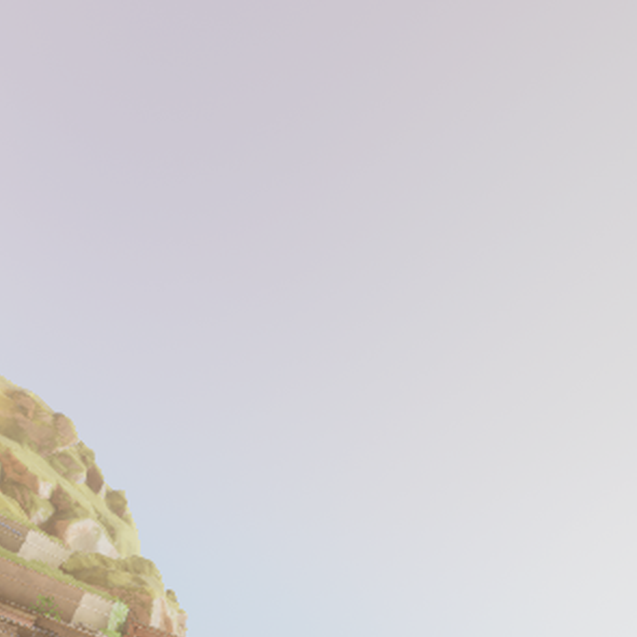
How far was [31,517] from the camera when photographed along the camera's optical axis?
114 feet

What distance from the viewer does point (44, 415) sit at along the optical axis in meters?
41.0

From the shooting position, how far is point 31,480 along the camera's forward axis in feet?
118

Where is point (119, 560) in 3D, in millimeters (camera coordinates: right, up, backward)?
(-10732, -13198, -35954)

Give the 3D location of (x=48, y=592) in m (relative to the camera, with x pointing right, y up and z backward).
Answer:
(-10.82, -11.10, -26.57)

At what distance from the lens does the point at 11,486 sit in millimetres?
35410

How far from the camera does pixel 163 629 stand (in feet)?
106

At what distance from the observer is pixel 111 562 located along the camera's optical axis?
3545cm

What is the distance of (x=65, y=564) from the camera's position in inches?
1277

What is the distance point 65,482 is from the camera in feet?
128

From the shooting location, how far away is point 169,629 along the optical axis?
3264 cm
